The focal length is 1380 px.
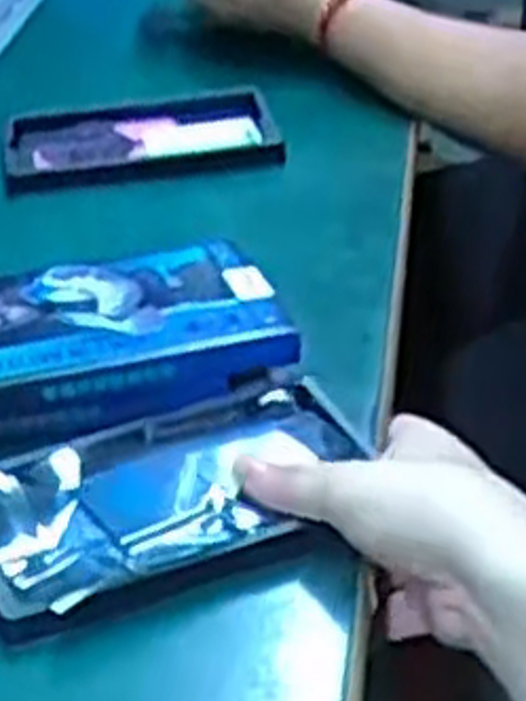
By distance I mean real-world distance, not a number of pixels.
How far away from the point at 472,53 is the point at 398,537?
0.424 m

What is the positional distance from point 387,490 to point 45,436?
0.547 ft

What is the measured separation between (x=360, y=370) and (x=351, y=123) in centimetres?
31.2

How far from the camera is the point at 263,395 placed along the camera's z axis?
0.585 m

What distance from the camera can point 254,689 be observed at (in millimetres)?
446

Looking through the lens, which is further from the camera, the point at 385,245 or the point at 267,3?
the point at 267,3

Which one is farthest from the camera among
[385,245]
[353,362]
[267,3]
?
[267,3]

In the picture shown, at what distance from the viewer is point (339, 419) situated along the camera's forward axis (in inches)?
22.15

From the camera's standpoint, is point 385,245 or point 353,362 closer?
point 353,362

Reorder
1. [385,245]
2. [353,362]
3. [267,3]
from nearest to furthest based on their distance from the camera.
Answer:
1. [353,362]
2. [385,245]
3. [267,3]

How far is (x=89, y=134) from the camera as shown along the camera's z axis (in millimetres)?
870

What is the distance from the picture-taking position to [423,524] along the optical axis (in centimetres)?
46.4

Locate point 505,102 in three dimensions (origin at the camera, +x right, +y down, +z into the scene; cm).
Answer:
(13.6, -13.8, 80.7)

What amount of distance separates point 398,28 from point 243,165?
0.429 ft

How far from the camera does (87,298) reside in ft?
2.000

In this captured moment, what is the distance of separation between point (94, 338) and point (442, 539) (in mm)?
184

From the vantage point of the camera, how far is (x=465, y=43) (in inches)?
32.64

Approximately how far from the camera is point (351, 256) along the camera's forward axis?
711 mm

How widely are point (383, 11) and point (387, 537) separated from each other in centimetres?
47.6

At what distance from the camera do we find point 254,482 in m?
0.521

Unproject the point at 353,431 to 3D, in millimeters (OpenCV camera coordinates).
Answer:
(37, 33, 560)

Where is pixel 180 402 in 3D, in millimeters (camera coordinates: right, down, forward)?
(-34, 22, 574)
